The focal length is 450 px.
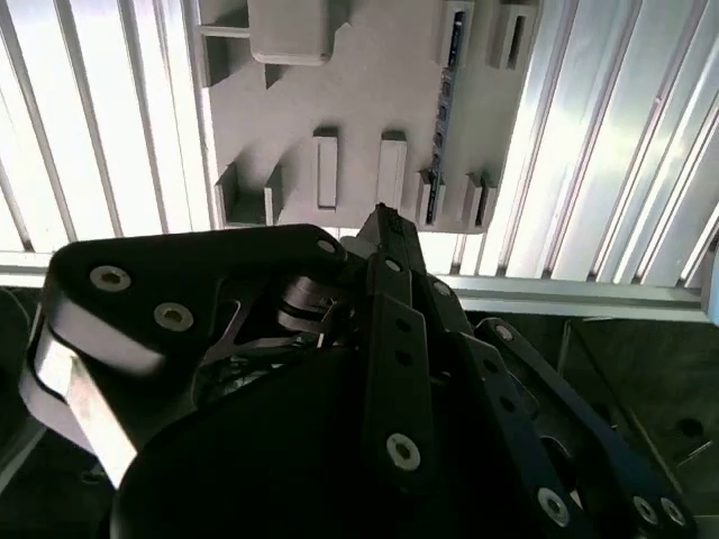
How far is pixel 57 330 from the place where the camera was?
0.075m

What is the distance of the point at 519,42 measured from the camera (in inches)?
10.24

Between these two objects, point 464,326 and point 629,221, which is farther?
point 629,221

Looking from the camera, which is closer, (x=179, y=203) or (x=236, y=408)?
(x=236, y=408)

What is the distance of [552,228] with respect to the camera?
354mm

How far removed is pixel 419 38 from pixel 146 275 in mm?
257

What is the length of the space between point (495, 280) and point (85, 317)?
0.348 metres

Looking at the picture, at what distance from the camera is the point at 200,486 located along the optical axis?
0.057 metres

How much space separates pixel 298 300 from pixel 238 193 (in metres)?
0.240

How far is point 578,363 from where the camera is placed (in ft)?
4.542

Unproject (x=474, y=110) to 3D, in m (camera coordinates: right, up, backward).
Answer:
(0.079, 0.105, -0.301)

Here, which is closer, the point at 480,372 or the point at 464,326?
the point at 480,372

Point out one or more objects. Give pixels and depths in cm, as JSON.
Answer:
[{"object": "grey fixture", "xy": [371, 102], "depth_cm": 29.8}]

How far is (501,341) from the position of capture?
119 millimetres

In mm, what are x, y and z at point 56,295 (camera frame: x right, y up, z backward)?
(-50, -5, -72)

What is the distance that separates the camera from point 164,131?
318 millimetres

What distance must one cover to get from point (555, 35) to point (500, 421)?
28.5 cm

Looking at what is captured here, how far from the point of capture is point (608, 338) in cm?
135.6
